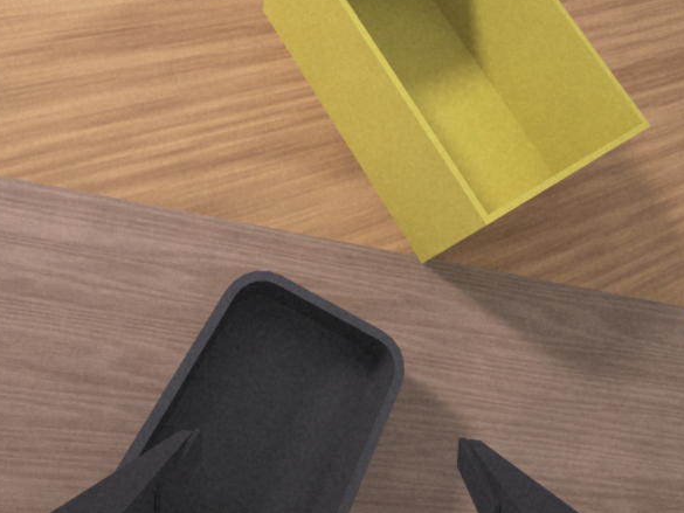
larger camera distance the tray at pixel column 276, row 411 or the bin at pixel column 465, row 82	bin
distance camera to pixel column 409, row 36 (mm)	326
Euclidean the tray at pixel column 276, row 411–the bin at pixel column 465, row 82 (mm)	271
